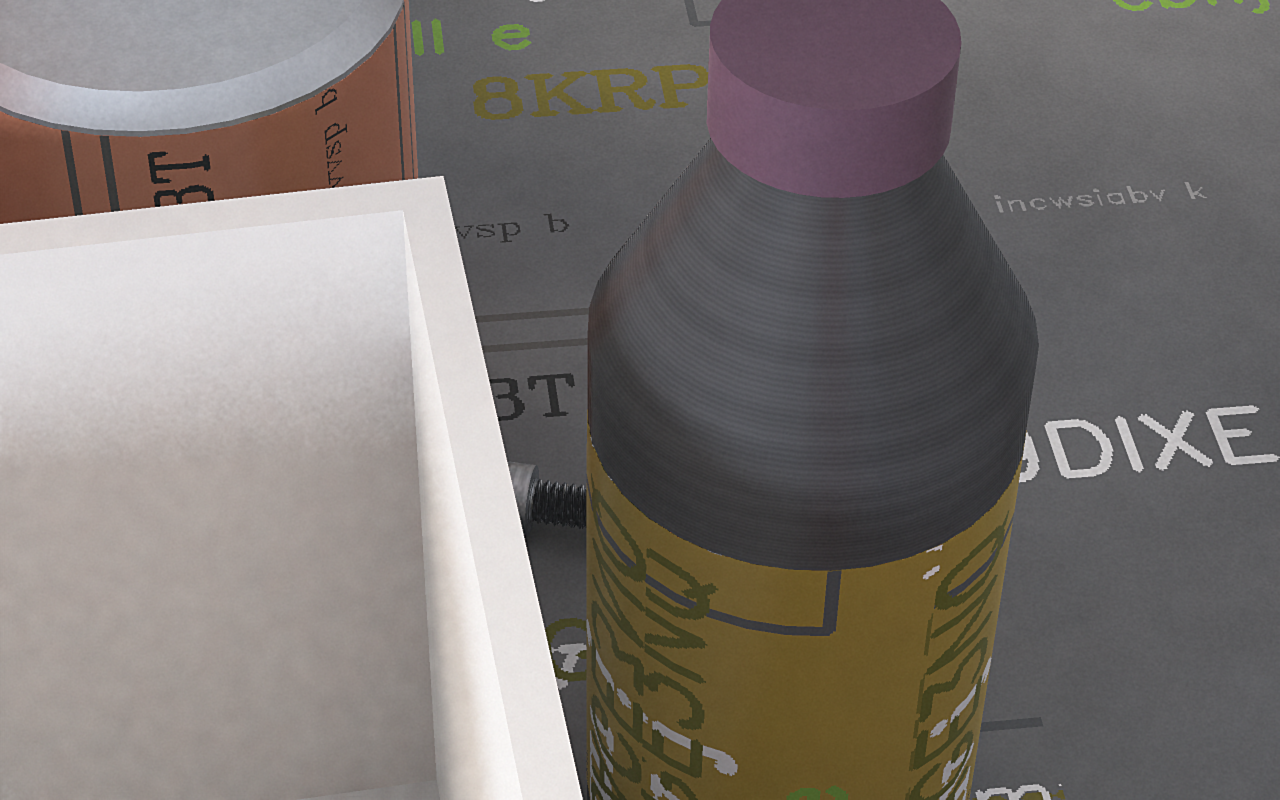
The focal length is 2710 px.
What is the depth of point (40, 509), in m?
0.375
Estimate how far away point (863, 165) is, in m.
0.318
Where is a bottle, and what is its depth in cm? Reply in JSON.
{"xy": [804, 431], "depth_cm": 33.2}
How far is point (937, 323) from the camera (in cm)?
33.3
